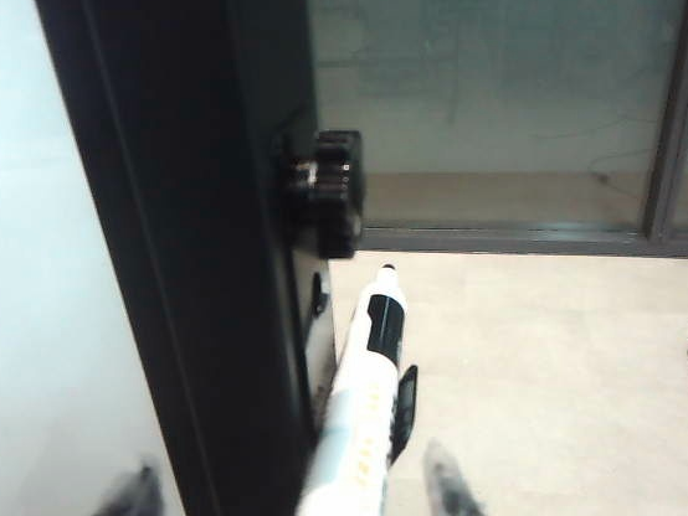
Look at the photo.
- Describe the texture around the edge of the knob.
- Ridged, with grooves
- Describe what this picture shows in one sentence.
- A white and black pen points up beside a black frame with a ridged knob, with a pale floor and a dark-framed glass panel behind.
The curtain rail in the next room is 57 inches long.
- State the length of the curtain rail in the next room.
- The curtain rail is 57 inches long.
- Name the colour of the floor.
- Pale beige
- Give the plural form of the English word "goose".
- The plural of "goose" is "geese".
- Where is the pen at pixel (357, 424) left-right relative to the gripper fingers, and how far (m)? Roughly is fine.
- right 0.01 m
